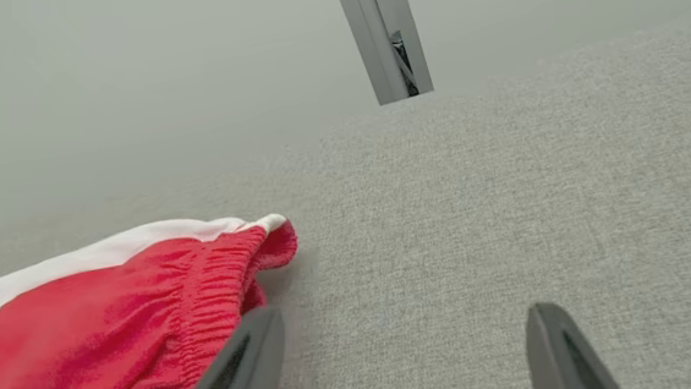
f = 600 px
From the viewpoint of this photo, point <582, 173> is 24.9 centimetres away.
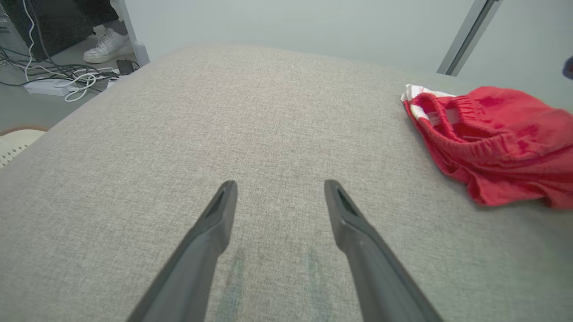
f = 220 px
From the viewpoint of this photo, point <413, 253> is 14.5 centimetres away.
